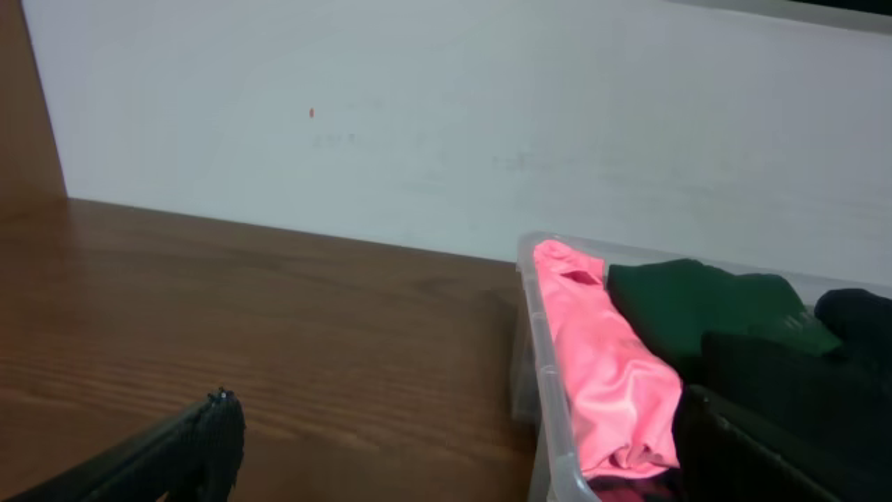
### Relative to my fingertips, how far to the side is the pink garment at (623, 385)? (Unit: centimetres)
The arm's lateral step to align the jaws with the pink garment at (623, 385) is 10.1 cm to the right.

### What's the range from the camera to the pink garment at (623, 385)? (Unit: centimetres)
From where the picture was taken, the pink garment at (623, 385) is about 26.1 cm away.

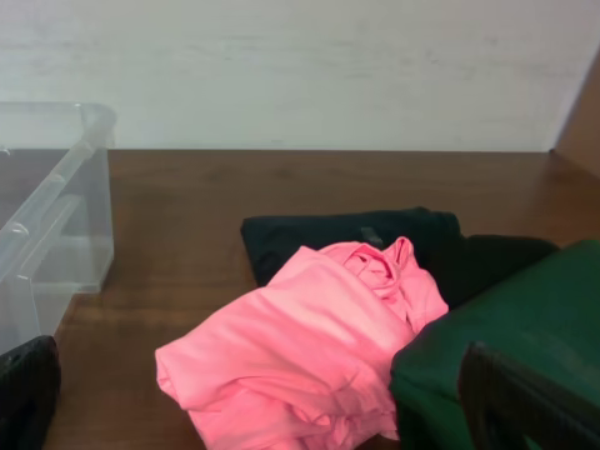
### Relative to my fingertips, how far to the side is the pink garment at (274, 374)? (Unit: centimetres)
The arm's lateral step to align the jaws with the pink garment is 0.9 cm to the right.

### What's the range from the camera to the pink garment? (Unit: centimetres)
From where the picture was taken, the pink garment is about 22.5 cm away.

